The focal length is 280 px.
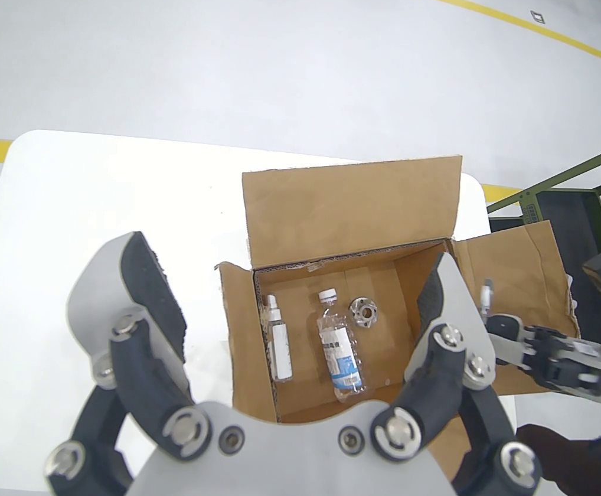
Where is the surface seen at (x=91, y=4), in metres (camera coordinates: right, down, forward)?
(-1.015, -1.182, 1.222)

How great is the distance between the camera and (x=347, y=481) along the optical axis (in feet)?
0.184

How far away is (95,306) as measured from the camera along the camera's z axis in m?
0.083

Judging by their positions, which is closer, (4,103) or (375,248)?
(375,248)

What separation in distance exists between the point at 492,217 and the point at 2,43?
234.4cm

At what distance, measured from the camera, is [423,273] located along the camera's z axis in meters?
0.500

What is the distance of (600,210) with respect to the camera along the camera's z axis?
3.221ft

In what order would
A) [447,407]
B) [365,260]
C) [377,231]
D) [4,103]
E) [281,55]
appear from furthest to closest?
1. [281,55]
2. [4,103]
3. [365,260]
4. [377,231]
5. [447,407]

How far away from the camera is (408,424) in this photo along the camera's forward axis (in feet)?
0.204

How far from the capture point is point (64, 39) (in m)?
1.155

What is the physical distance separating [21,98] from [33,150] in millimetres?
1003

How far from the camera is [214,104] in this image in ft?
4.121

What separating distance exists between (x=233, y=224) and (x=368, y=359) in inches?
13.84

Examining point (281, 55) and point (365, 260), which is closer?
point (365, 260)

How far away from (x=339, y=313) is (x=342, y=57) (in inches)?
59.84

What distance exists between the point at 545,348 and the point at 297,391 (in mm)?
354

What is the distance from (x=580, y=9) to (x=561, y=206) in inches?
122.21

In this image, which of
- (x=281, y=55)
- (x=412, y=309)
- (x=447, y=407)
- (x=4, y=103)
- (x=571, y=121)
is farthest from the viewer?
(x=571, y=121)

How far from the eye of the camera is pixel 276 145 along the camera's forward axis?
128.6 centimetres

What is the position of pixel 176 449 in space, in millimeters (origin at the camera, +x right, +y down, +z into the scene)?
(-26, 42, 58)

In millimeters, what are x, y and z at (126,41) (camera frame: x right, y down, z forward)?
(-814, -965, 1224)

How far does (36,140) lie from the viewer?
18.98 inches

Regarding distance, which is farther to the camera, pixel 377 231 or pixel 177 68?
pixel 177 68
